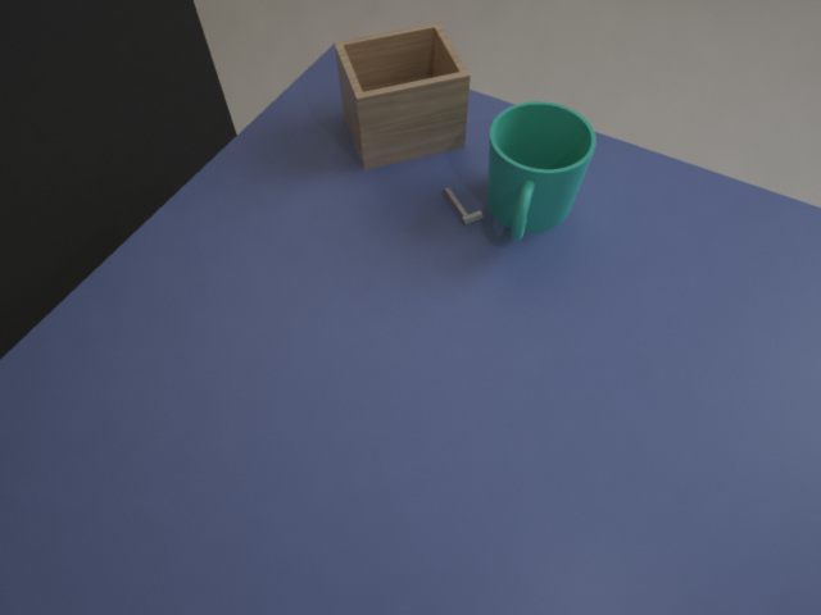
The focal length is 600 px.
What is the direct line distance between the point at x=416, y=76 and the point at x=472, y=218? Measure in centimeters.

19.1

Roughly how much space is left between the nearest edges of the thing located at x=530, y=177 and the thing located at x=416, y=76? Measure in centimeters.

5.3

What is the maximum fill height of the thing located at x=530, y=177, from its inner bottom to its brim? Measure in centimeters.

8.2

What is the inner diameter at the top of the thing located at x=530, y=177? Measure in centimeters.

8.5

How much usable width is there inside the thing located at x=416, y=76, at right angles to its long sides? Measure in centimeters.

7.8

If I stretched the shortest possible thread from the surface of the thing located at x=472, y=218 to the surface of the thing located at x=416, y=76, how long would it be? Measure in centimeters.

5.7

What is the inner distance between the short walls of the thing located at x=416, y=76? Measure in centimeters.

9.6

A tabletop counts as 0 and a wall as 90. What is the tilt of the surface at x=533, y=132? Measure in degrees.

86

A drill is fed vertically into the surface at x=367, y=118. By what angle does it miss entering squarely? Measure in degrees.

90

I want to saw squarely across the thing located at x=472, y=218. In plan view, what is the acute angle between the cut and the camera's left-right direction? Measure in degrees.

24

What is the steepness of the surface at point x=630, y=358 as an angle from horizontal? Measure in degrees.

0

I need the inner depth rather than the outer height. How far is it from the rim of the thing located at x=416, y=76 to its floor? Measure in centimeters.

8.2

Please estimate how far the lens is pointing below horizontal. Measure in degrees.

57

